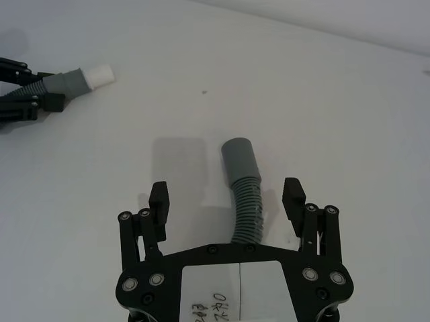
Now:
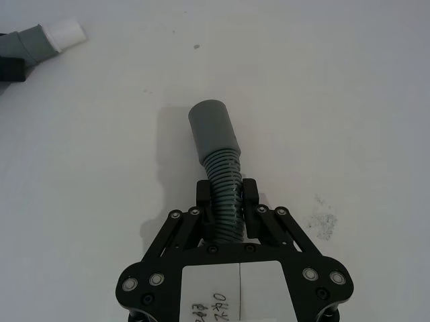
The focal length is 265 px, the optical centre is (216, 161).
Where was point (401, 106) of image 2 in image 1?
[366, 154]
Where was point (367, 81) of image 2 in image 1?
[341, 131]
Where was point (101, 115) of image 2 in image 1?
[124, 145]
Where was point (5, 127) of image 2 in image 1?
[43, 148]
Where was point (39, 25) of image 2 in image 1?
[79, 69]
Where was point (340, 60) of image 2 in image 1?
[320, 113]
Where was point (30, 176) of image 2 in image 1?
[62, 191]
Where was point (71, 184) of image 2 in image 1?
[96, 200]
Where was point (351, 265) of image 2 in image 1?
hidden
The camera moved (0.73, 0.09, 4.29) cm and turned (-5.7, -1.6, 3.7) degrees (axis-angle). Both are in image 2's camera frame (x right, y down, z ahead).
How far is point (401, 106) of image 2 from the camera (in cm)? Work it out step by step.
Same point in image 1: (366, 154)
Lens distortion: small
Without the rotation = (366, 154) rotated by (5.7, 1.6, -3.7) degrees = (376, 117)
Shift in x = 376 - 401 = -25 px
Pixels from centre = 376 - 216 = 160 px
Depth = (focal length * move right - pixels from centre * move ahead) / shift = (265 * 0.73 - 160 * 4.29) / (-25) = (193.45 - 686.4) / (-25) = -492.95 / (-25) = 19.7 cm
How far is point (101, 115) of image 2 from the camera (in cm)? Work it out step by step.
Same point in image 1: (124, 145)
Lens distortion: small
Without the rotation = (124, 145) rotated by (5.7, 1.6, -3.7) degrees = (130, 124)
Shift in x = 130 - 101 = 29 px
Pixels from centre = 130 - 216 = -86 px
Depth = (focal length * move right - pixels from centre * move ahead) / shift = (265 * 0.73 - (-86) * 4.29) / 29 = (193.45 - (-368.94)) / 29 = 562.39 / 29 = 19.4 cm
